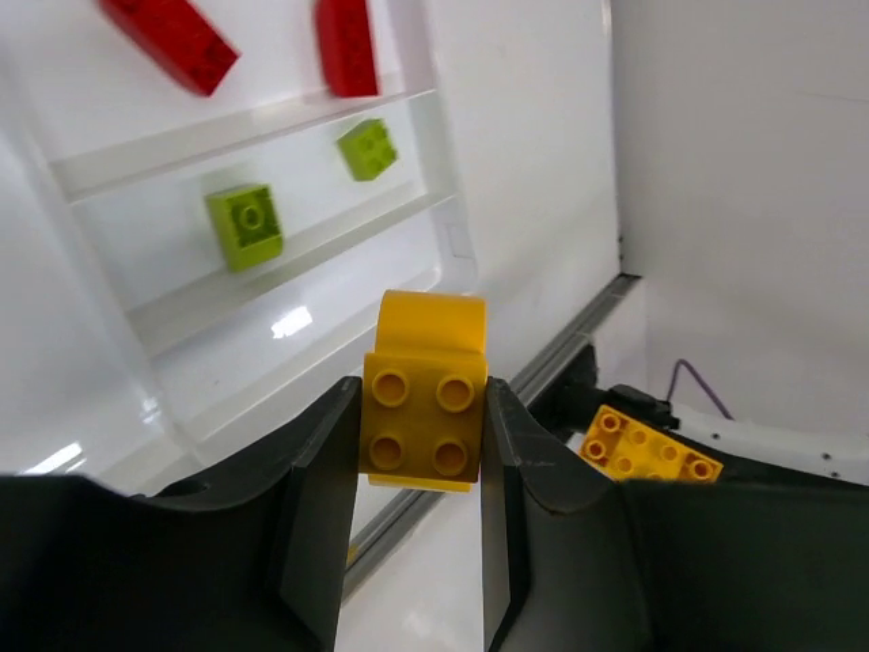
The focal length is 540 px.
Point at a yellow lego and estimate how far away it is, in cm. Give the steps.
Pixel: (424, 379)
Edges: (416, 488), (431, 293)
Size in pixels = sqrt((431 - 416)**2 + (488 - 293)**2) = 196 px
True size ~ 5.6 cm
Distance = focal length * true size / size in pixels = 540 * 5.6 / 196 = 15.4 cm
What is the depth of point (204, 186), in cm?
30.7
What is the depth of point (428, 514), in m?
0.527
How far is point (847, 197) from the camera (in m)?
0.630
